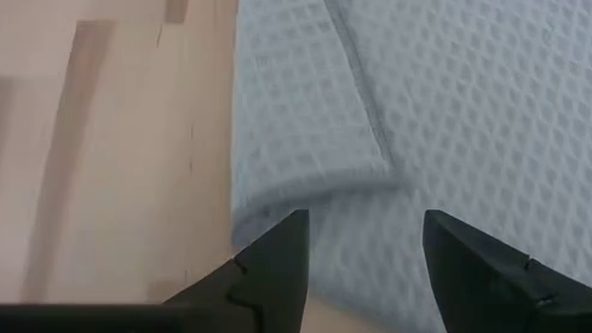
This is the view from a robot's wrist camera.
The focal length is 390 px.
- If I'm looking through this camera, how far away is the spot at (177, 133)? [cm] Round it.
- 15 centimetres
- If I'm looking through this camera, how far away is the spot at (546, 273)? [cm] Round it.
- 7 centimetres
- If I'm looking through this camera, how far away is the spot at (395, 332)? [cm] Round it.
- 13 centimetres
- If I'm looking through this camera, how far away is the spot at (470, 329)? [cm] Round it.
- 8 centimetres
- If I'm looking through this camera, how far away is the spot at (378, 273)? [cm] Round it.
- 14 centimetres
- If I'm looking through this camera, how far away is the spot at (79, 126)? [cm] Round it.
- 16 centimetres
